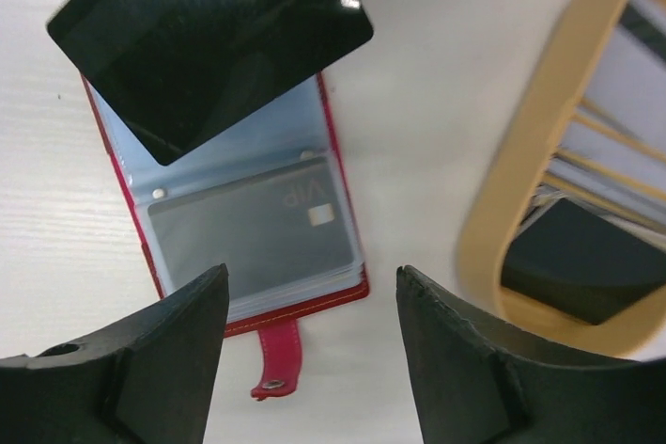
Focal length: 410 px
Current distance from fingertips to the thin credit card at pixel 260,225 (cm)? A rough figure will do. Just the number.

5

